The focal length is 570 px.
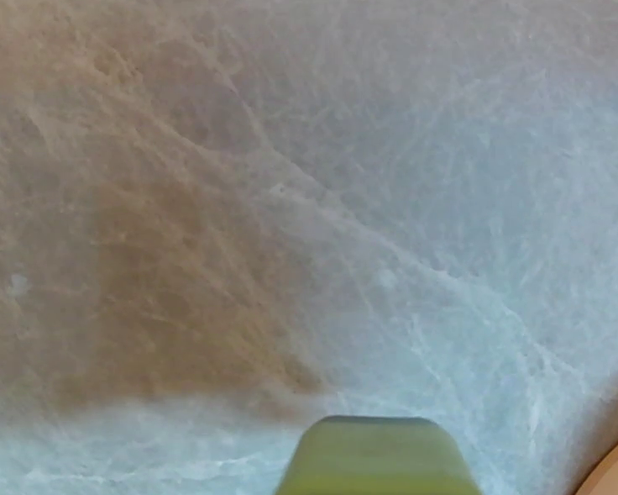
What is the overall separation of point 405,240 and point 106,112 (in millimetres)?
76

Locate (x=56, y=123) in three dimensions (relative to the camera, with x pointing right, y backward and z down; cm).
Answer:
(-5.6, -11.2, -2.7)

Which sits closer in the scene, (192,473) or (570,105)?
(192,473)

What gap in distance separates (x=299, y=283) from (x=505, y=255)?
5.6 centimetres

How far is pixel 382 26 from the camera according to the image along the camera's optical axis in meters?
0.131

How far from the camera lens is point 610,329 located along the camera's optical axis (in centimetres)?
15.4

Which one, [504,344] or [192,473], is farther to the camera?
[504,344]

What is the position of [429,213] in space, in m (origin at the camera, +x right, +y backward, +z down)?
(0.029, -0.136, -0.008)

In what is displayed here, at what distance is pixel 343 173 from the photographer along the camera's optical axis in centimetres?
12.9

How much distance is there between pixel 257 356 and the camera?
125mm

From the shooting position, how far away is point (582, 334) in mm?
150

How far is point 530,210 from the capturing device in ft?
0.471

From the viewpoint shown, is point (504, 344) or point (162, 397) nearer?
point (162, 397)

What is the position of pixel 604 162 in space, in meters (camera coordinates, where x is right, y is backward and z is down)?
(0.088, -0.151, -0.026)

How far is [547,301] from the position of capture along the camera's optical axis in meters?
0.146

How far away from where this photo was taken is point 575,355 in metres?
0.150

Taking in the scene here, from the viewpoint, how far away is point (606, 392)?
155 millimetres

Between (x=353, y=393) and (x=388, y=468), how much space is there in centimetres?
6.7

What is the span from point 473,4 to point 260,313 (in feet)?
0.321

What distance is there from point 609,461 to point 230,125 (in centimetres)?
15.1

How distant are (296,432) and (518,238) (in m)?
0.076
